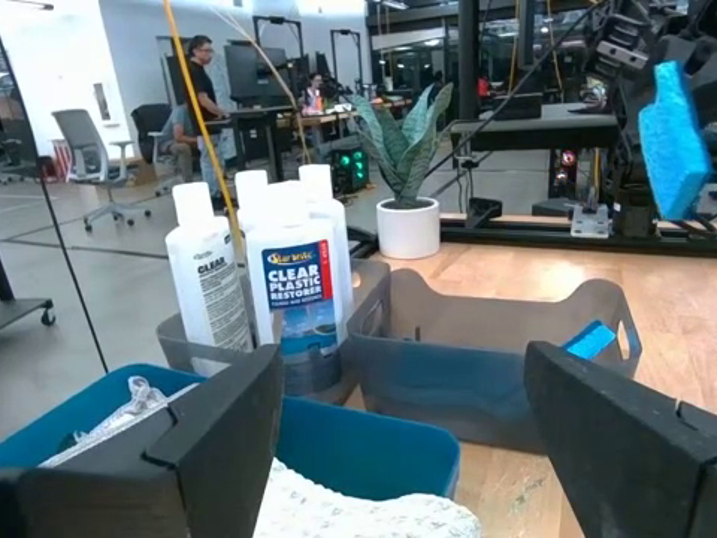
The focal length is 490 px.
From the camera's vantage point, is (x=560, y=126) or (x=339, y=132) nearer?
(x=560, y=126)

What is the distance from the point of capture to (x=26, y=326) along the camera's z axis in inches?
103.54

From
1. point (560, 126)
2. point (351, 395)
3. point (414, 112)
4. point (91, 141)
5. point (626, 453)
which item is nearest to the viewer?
point (626, 453)

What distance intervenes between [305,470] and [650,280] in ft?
1.601

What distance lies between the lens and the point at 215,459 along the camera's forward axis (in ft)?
0.223

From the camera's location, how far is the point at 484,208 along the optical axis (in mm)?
812

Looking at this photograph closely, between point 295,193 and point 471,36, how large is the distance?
959mm

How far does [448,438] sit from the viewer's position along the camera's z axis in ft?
0.827

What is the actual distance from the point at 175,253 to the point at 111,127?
5724 mm

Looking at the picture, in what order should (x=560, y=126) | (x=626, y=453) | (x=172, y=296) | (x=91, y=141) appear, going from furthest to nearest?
(x=91, y=141) → (x=172, y=296) → (x=560, y=126) → (x=626, y=453)

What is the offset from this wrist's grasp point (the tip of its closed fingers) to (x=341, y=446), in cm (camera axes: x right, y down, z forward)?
(-2.0, 8.5, 17.6)

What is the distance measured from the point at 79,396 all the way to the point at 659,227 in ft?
2.430

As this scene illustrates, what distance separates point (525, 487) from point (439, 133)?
0.519 metres

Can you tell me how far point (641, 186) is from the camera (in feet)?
2.149

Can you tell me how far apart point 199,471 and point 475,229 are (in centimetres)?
75.8

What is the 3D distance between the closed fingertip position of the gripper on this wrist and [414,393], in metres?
0.238

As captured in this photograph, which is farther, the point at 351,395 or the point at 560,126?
the point at 560,126

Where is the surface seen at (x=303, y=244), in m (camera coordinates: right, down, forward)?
(-0.038, -0.017, 0.341)

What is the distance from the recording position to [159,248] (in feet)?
12.353

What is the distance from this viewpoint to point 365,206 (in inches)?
169.30

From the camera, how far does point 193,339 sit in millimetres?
373

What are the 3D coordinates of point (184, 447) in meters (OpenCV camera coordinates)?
(-0.022, 0.023, 0.061)

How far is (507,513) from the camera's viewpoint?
0.285 meters

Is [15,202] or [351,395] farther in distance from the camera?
[15,202]

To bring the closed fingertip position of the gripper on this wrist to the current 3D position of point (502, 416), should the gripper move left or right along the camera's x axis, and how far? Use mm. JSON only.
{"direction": "right", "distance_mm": 84}

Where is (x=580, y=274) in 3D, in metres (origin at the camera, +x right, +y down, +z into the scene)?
(0.283, 0.007, 0.616)

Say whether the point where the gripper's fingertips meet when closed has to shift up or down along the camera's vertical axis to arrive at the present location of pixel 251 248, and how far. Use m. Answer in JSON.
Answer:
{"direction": "up", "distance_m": 0.034}
